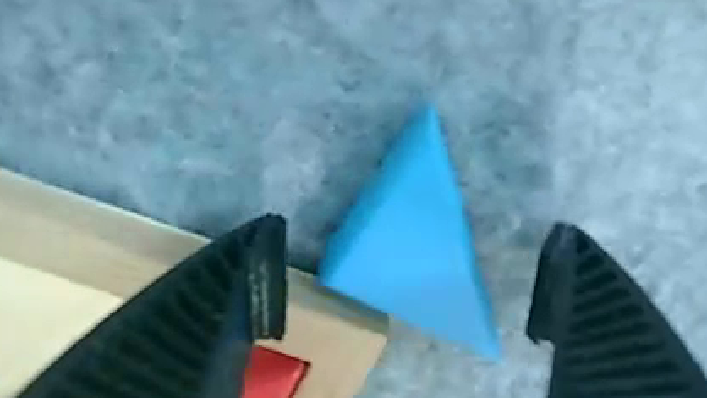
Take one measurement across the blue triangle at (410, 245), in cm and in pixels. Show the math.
Physical size ≈ 2.3 cm
Endpoints: (320, 270), (468, 230)
Apparent size = √((468 - 320)² + (270 - 230)²) = 153 px
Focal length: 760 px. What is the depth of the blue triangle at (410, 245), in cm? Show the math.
Depth = focal length · physical size / apparent size = 760 · 2.3 / 153 = 11.4 cm
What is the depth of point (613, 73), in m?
0.112
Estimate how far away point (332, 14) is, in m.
0.109
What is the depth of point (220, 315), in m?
0.098
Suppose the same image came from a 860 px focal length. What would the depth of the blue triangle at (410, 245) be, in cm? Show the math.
Depth = focal length · physical size / apparent size = 860 · 2.3 / 153 = 12.9 cm
